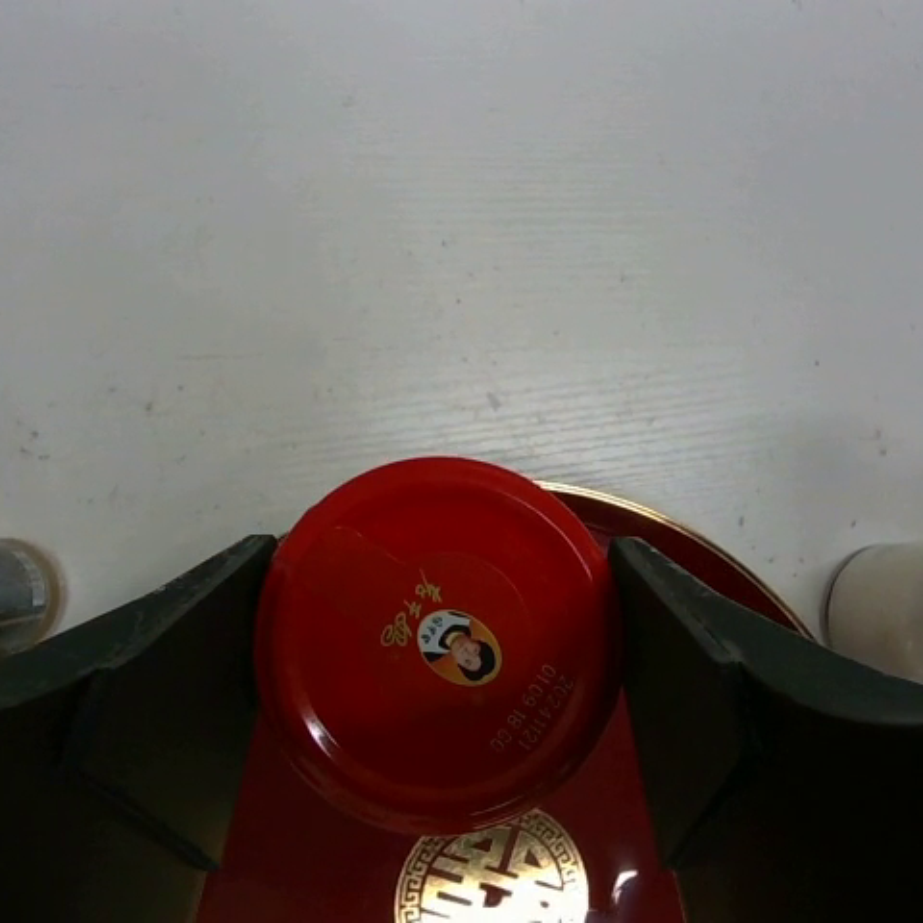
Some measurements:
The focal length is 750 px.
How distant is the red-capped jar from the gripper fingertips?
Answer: 2.7cm.
